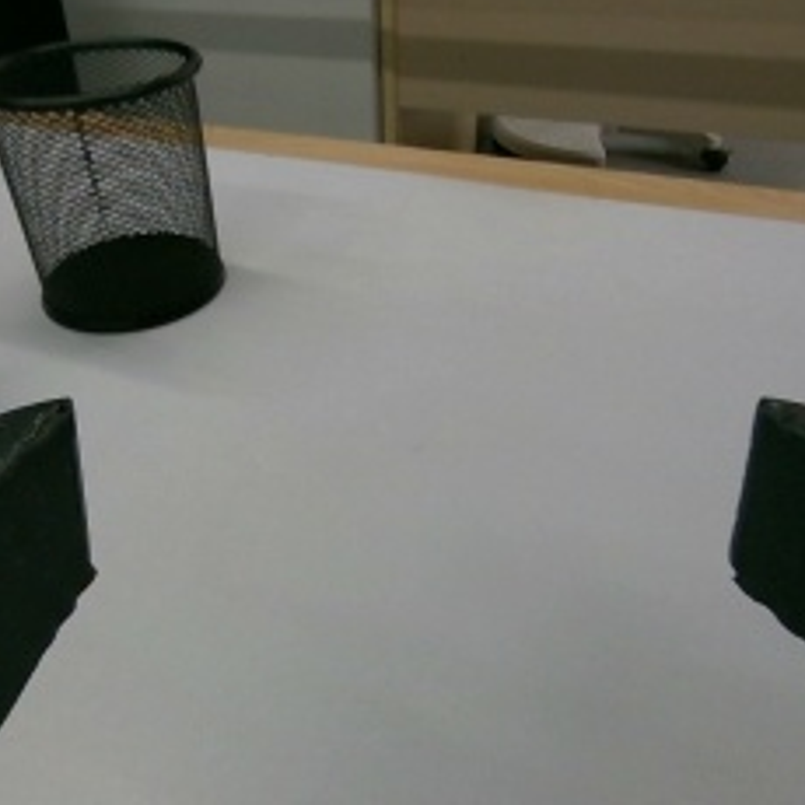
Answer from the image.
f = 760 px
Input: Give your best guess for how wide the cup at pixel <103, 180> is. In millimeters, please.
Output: ~77 mm
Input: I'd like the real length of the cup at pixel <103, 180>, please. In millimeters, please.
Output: ~123 mm
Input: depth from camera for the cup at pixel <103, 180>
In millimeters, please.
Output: ~284 mm
